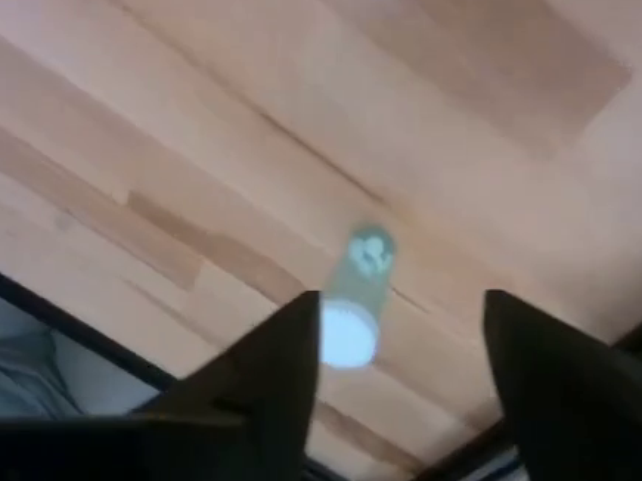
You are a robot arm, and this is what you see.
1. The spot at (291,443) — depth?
8.0 cm
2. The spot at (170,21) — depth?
19.8 cm
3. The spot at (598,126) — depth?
16.4 cm
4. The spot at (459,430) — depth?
26.2 cm
